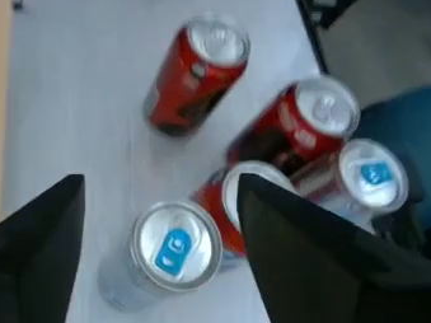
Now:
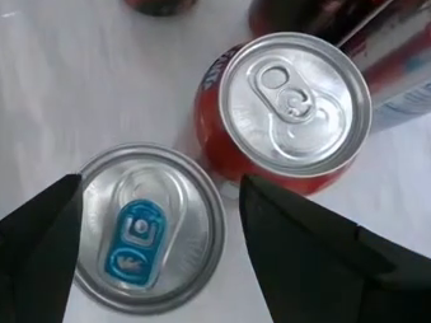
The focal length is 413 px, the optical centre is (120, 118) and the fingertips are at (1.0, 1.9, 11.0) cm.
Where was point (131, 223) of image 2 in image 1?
[173, 240]
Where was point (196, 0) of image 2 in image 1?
[194, 132]
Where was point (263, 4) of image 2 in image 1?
[239, 145]
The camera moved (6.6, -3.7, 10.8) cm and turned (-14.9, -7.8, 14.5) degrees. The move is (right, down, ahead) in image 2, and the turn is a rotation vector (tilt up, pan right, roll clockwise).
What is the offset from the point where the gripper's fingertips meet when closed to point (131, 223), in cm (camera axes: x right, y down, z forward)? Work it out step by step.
Same point in image 1: (173, 240)
Lens distortion: small
Without the rotation = (173, 240) rotated by (14.9, 7.8, -14.5) degrees = (244, 108)
Parallax in y = 108 - 223 = -115 px
Pixels from centre = 108 - 118 = -10 px
Depth = (focal length × move down - pixels from centre × move ahead) / parallax = (413 × (-3.7) - (-10) × 10.8) / (-115) = (-1528.1 - (-108)) / (-115) = -1420.1 / (-115) = 12.3 cm
Right of the camera = (x - centre x) × depth / focal length = (131 - 120) × 12.3 / 413 = 0.3 cm
Down from the camera = (y - centre y) × depth / focal length = (223 - 118) × 12.3 / 413 = 3.1 cm
From the fingertips = (right, down, depth) - fingertips = (0.3, 3.1, 12.3) - (1.0, 1.9, 11.0) = (-0.7, 1.2, 1.3) cm
Is that point where the fingertips would close? maybe
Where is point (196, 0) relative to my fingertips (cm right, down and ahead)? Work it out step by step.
Same point in image 1: (194, 132)
Lens distortion: small
Without the rotation = (194, 132) rotated by (14.9, 7.8, -14.5) degrees = (244, -6)
Parallax in x = 244 - 196 = 48 px
Pixels from centre = 244 - 120 = 124 px
Depth = (focal length × move right - pixels from centre × move ahead) / parallax = (413 × 6.6 - 124 × 10.8) / 48 = (2725.8 - 1339.2) / 48 = 1386.6 / 48 = 28.9 cm
Right of the camera = (x - centre x) × depth / focal length = (196 - 120) × 28.9 / 413 = 5.3 cm
Down from the camera = (y - centre y) × depth / focal length = (0 - 118) × 28.9 / 413 = -8.3 cm
From the fingertips = (right, down, depth) - fingertips = (5.3, -8.3, 28.9) - (1.0, 1.9, 11.0) = (4.3, -10.2, 17.9) cm
Is that point where the fingertips would close? no
